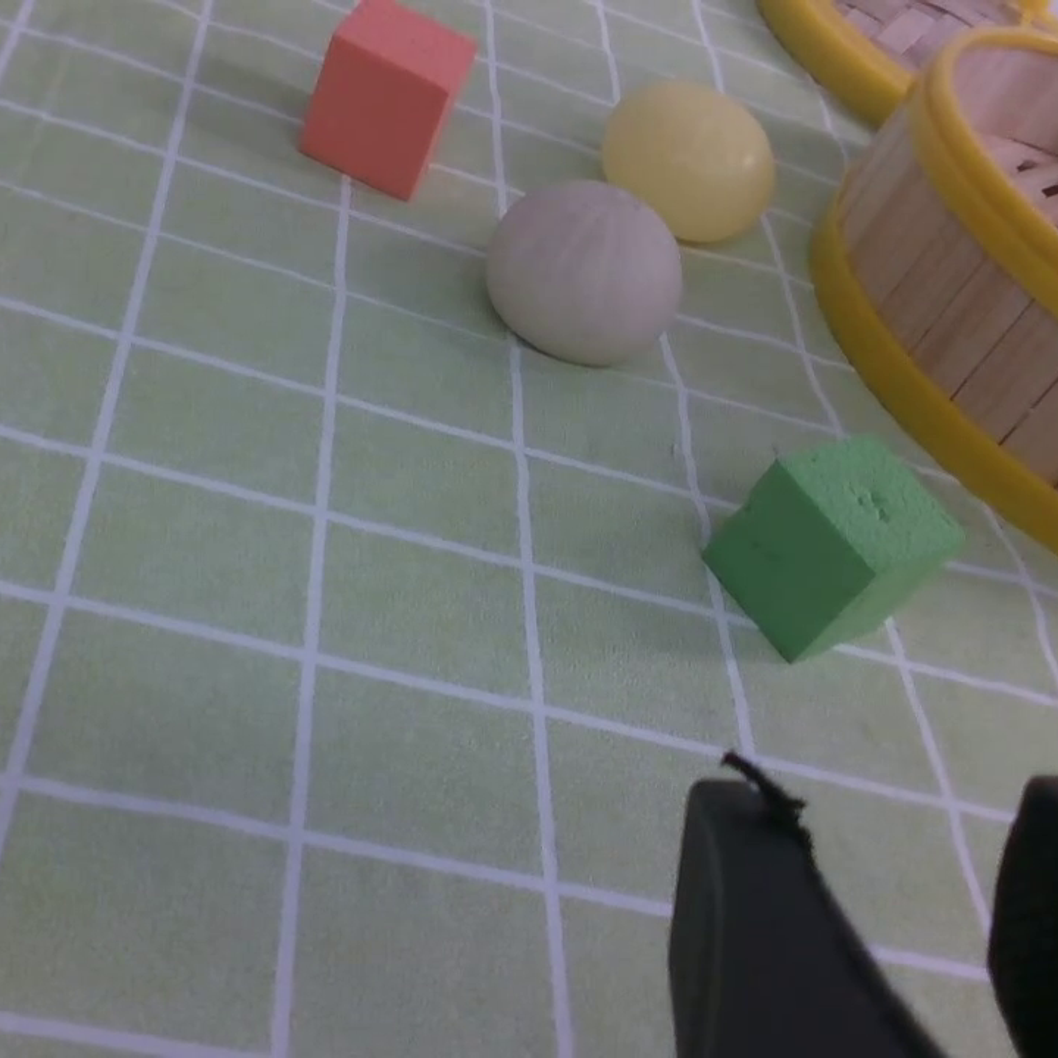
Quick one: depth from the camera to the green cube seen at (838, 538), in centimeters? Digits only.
28.0
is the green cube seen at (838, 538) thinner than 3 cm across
No.
